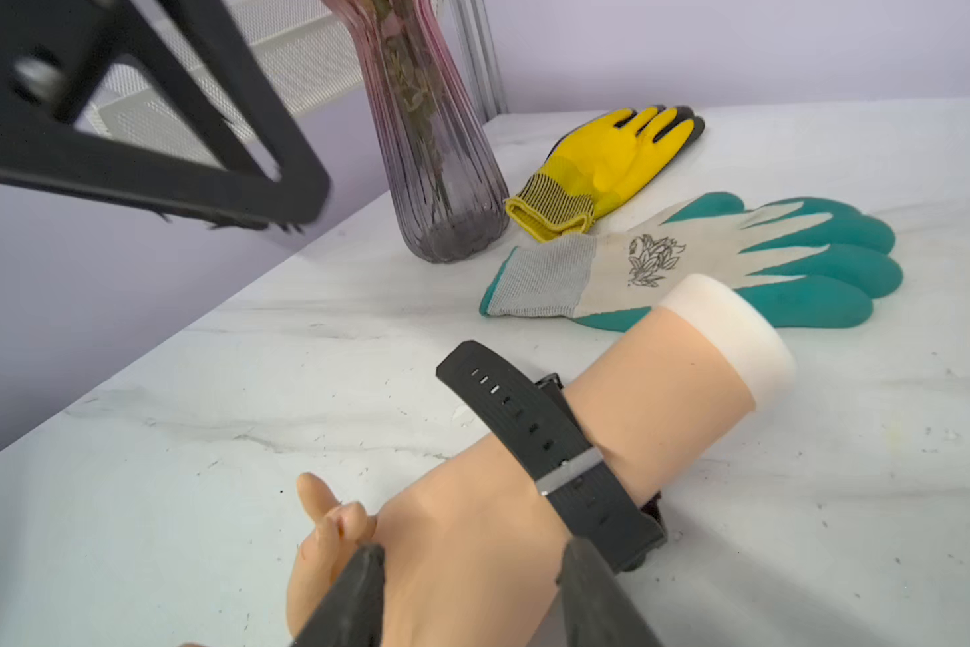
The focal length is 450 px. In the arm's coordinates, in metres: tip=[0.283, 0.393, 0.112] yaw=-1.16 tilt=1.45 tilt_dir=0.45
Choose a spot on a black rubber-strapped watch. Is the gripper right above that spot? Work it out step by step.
Black rubber-strapped watch: pixel (539, 432)
Where the gripper would land: below the image
Error right in the image ≈ 0.017 m
Error up in the image ≈ 0.052 m
Image right, in the arm's axes = (cos(yaw), sin(yaw)) = (cos(-1.16), sin(-1.16)) = (0.399, -0.917)
Image up, in the arm's axes = (-sin(yaw), cos(yaw)) = (0.917, 0.399)
Move = error right × image right + error up × image up = 0.017 × (0.399, -0.917) + 0.052 × (0.917, 0.399) = (0.054, 0.005) m
Goal = tip + move = (0.283, 0.393) + (0.054, 0.005) = (0.337, 0.398) m
Length of the move = √(0.054² + 0.005²) = 0.054 m
Lined up (within 0.02 m)? 0.054 ≥ 0.02, so no
